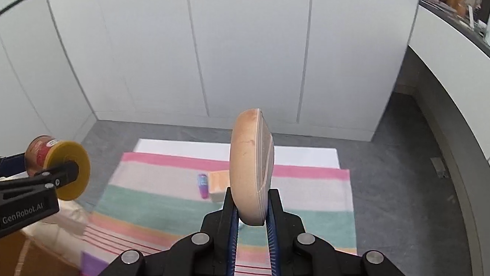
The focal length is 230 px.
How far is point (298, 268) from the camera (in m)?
0.066
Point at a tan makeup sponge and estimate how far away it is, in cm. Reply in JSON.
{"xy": [252, 148], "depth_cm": 10.1}
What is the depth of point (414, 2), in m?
0.583
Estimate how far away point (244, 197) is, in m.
0.099
